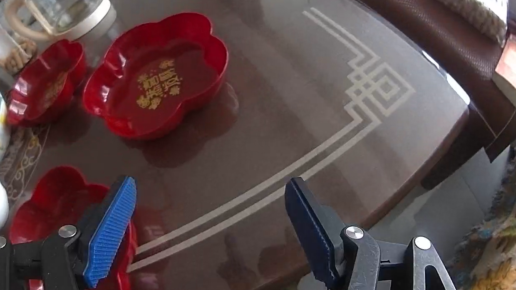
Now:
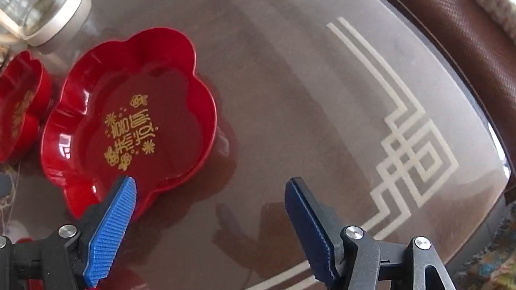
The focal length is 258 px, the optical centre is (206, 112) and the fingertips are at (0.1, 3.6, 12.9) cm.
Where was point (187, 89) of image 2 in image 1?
[204, 52]
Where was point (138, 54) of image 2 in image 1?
[167, 32]
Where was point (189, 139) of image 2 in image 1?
[208, 78]
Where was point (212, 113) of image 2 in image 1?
[224, 59]
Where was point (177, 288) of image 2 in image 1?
[196, 196]
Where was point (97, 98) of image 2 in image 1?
[131, 66]
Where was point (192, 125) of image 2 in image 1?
[209, 70]
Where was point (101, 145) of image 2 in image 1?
[134, 96]
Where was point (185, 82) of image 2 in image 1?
[203, 48]
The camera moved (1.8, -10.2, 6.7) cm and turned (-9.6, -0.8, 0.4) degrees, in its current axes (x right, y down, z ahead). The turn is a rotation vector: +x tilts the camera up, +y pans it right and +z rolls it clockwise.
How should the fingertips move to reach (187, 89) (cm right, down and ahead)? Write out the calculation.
Same point in image 1: (204, 52)
Lens distortion: small
Without the rotation = (204, 52) rotated by (9.6, 0.8, -0.4) degrees = (207, 4)
Parallax in y = 4 - 89 = -85 px
Pixels from centre = 4 - 112 = -108 px
Depth = (focal length * move down - pixels from centre * move ahead) / parallax = (258 * (-10.2) - (-108) * 6.7) / (-85) = (-2631.6 - (-723.6)) / (-85) = -1908 / (-85) = 22.4 cm
Right of the camera = (x - centre x) * depth / focal length = (187 - 206) * 22.4 / 258 = -1.6 cm
Down from the camera = (y - centre y) * depth / focal length = (89 - 112) * 22.4 / 258 = -2.0 cm
Offset = (right, down, depth) - fingertips = (-1.6, -2.0, 22.4) - (0.1, 3.6, 12.9) = (-1.7, -5.6, 9.5) cm
If I closed now, would that point be between the fingertips? no
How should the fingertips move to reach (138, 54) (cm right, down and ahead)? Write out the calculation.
Same point in image 1: (167, 32)
Lens distortion: small
Without the rotation = (167, 32) rotated by (9.6, 0.8, -0.4) degrees = (167, -18)
Parallax in y = -18 - 54 = -72 px
Pixels from centre = -18 - 112 = -130 px
Depth = (focal length * move down - pixels from centre * move ahead) / parallax = (258 * (-10.2) - (-130) * 6.7) / (-72) = (-2631.6 - (-871)) / (-72) = -1760.6 / (-72) = 24.5 cm
Right of the camera ~ -6.7 cm
Down from the camera ~ -5.7 cm
Offset = (right, down, depth) - fingertips = (-6.7, -5.7, 24.5) - (0.1, 3.6, 12.9) = (-6.8, -9.3, 11.6) cm
If I closed now, would that point be between the fingertips? no
